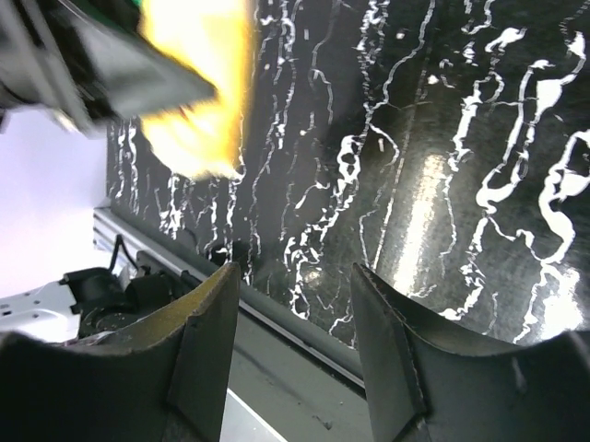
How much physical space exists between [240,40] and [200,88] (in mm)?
37

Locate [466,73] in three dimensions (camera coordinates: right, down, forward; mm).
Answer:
(125, -113, 265)

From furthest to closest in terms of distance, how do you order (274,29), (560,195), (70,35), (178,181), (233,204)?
(178,181) → (233,204) → (274,29) → (560,195) → (70,35)

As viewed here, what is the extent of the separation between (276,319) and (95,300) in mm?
234

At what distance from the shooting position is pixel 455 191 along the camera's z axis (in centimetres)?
28.0

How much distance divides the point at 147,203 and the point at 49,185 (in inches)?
9.39

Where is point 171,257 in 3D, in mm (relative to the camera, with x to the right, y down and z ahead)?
(-200, 51, 569)

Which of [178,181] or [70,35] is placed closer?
[70,35]

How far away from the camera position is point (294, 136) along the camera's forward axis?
1.245 ft

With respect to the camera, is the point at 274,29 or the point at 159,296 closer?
the point at 274,29

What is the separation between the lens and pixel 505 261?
26.2cm

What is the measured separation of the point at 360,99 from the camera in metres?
0.325

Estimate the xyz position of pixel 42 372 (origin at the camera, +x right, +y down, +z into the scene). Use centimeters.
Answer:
(-2.8, 1.6, 4.0)

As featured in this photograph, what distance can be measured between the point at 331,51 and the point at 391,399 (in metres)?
0.326

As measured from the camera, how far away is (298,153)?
379 millimetres

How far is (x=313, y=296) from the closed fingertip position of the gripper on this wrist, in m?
0.245

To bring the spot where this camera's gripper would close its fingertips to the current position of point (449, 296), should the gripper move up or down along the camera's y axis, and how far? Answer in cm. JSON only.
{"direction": "down", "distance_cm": 3.9}

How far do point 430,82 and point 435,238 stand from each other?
12.5 centimetres

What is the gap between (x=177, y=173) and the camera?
53.4 centimetres

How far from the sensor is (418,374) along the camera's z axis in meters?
0.067

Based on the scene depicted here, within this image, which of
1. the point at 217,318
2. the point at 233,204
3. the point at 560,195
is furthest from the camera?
the point at 233,204

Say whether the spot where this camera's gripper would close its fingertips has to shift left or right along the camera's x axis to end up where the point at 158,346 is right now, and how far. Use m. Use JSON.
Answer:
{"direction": "left", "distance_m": 0.025}

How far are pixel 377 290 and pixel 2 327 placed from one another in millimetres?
449

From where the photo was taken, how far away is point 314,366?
0.396m

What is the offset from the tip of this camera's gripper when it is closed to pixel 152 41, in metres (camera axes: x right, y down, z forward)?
(-0.085, -0.128, 0.062)

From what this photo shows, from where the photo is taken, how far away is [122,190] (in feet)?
2.164

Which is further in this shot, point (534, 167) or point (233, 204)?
point (233, 204)
